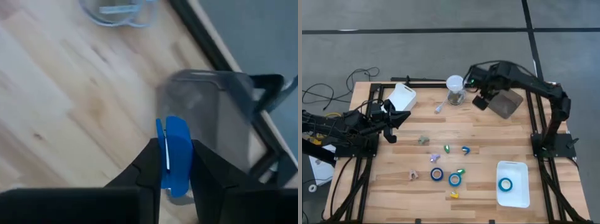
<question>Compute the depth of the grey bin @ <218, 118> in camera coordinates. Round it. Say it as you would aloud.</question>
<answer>Fifteen inches</answer>
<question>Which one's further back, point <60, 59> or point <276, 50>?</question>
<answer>Point <276, 50></answer>
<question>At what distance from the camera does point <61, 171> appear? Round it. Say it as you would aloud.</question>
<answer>Thirteen inches</answer>
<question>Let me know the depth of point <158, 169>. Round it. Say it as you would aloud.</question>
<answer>Three inches</answer>
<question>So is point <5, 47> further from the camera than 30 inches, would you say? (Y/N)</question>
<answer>N</answer>
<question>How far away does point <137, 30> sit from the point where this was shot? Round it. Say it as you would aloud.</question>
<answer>Thirteen inches</answer>
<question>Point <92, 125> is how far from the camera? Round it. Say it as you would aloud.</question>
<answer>Thirteen inches</answer>
